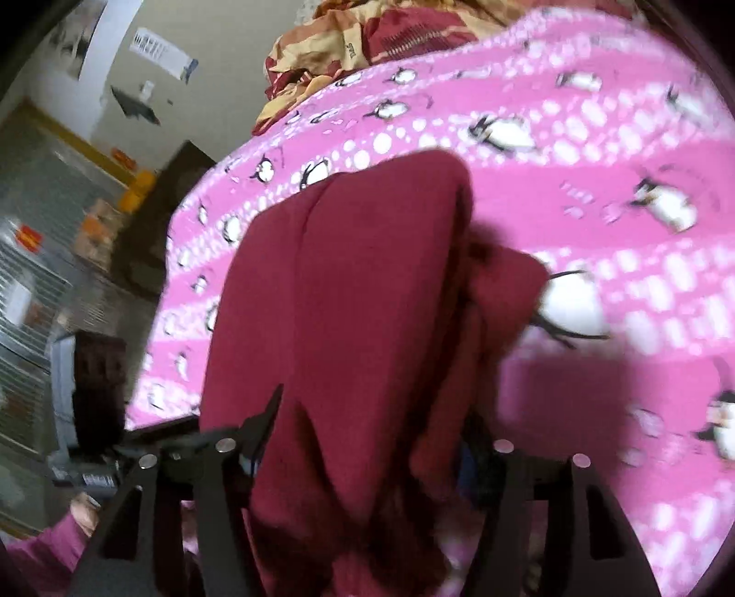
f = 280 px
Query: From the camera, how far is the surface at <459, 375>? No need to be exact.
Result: Approx. 99mm
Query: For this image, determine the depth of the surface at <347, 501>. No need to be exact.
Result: Approx. 77mm
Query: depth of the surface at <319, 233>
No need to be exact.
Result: Approx. 124mm
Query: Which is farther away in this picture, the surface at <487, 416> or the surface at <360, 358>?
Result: The surface at <487, 416>
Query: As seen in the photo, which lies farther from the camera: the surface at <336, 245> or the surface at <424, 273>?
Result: The surface at <336, 245>
